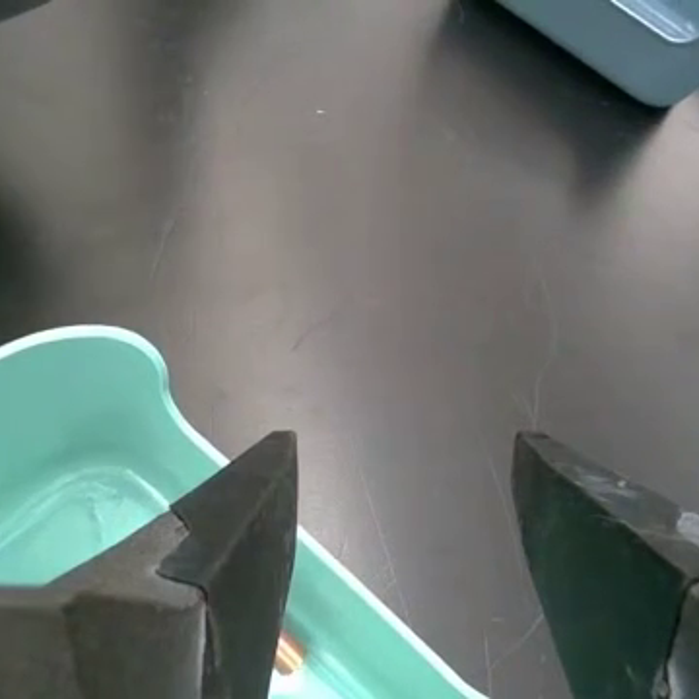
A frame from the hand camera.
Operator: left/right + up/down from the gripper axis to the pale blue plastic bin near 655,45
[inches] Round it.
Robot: right by 7 in; up by 4 in
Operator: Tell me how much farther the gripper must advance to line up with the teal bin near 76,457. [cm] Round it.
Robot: 10 cm
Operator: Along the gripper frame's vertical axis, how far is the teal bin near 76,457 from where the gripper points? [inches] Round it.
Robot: down by 2 in
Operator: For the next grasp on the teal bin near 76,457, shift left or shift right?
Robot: left
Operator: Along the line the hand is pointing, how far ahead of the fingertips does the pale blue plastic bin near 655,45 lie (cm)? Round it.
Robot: 34 cm
